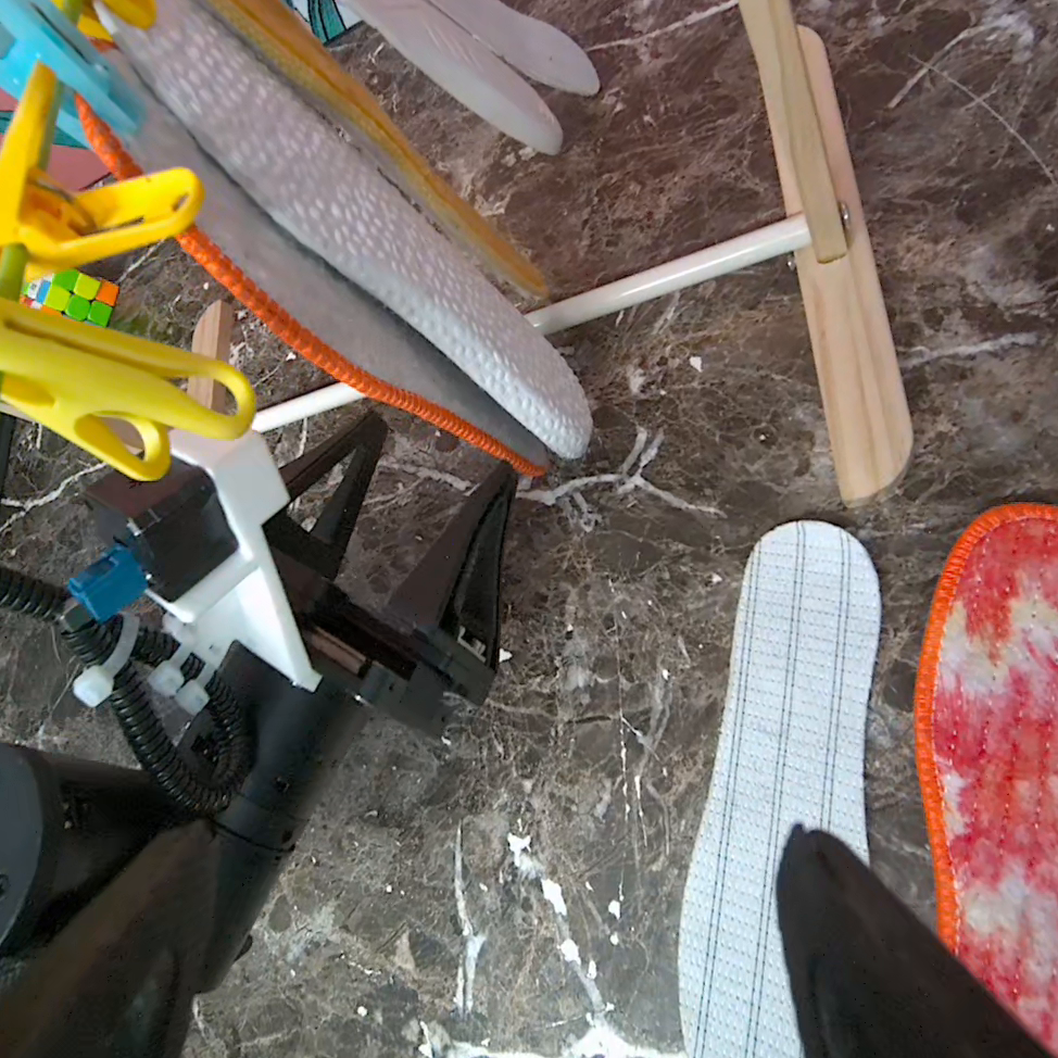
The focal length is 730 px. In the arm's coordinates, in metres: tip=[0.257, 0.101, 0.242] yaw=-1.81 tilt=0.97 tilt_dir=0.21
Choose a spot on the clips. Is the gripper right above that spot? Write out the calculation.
Clips: pixel (85, 376)
Where the gripper would land: (812, 797)
Gap right in the picture ~ -0.086 m
Gap up in the picture ~ 0.080 m
Picture right, in the arm's axes = (cos(yaw), sin(yaw)) = (cos(-1.81), sin(-1.81)) = (-0.237, -0.972)
Picture up, in the arm's axes = (-sin(yaw), cos(yaw)) = (0.972, -0.237)
Move = gap right * picture right + gap up * picture up = -0.086 * (-0.237, -0.972) + 0.080 * (0.972, -0.237) = (0.098, 0.065) m
New position = tip + move = (0.257, 0.101) + (0.098, 0.065) = (0.355, 0.166) m
Length of the move = sqrt(0.098**2 + 0.065**2) = 0.118 m
Lined up (within 0.02 m)? 0.118 >= 0.02, so no
